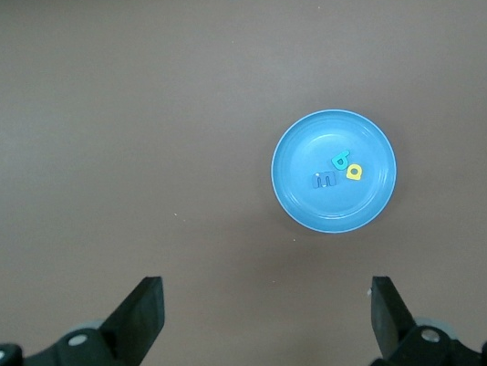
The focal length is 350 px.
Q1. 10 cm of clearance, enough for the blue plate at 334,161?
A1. no

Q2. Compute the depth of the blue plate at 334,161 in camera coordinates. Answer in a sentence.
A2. The distance from the camera to the blue plate at 334,161 is 571 mm.

